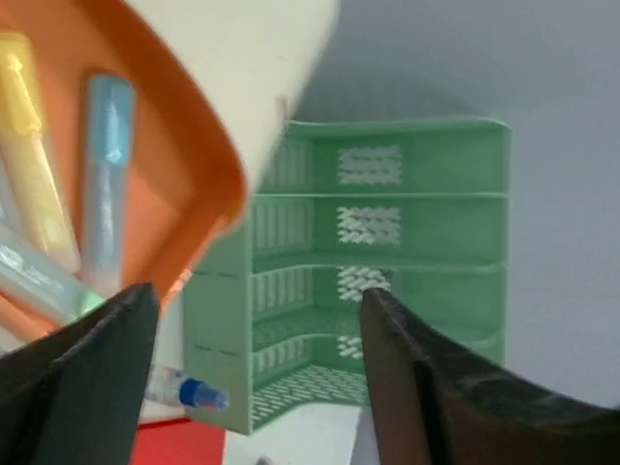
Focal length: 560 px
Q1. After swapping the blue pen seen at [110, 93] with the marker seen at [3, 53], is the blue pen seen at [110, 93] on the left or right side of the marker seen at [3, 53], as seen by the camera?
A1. left

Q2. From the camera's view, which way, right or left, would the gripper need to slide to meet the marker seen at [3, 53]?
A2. left

